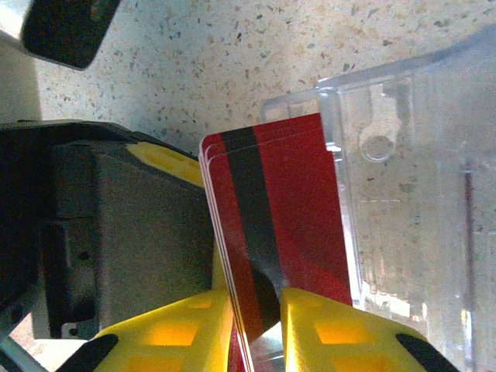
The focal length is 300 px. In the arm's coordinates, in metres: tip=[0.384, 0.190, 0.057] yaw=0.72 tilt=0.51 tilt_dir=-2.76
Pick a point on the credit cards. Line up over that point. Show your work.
Credit cards: at (271, 233)
Where the gripper would land: (253, 301)
Error right in the image ≈ 0.004 m
Error up in the image ≈ 0.023 m
Image right, in the arm's axes = (cos(yaw), sin(yaw)) = (cos(0.72), sin(0.72)) = (0.752, 0.659)
Image up, in the arm's axes = (-sin(yaw), cos(yaw)) = (-0.659, 0.752)
Move = error right × image right + error up × image up = 0.004 × (0.752, 0.659) + 0.023 × (-0.659, 0.752) = (-0.012, 0.020) m
Goal = tip + move = (0.384, 0.190) + (-0.012, 0.020) = (0.372, 0.210) m
Length of the move = √((-0.012)² + 0.020²) = 0.023 m
Lined up before moving (within 0.02 m)? 0.023 ≥ 0.02, so no
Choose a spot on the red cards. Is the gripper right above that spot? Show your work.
Red cards: at (271, 210)
Where the gripper would land: (253, 301)
Error right in the image ≈ 0.003 m
Error up in the image ≈ 0.029 m
Image right, in the arm's axes = (cos(yaw), sin(yaw)) = (cos(0.72), sin(0.72)) = (0.752, 0.659)
Image up, in the arm's axes = (-sin(yaw), cos(yaw)) = (-0.659, 0.752)
Move = error right × image right + error up × image up = 0.003 × (0.752, 0.659) + 0.029 × (-0.659, 0.752) = (-0.017, 0.024) m
Goal = tip + move = (0.384, 0.190) + (-0.017, 0.024) = (0.367, 0.214) m
Length of the move = √((-0.017)² + 0.024²) = 0.029 m
Lined up (within 0.02 m)? 0.029 ≥ 0.02, so no
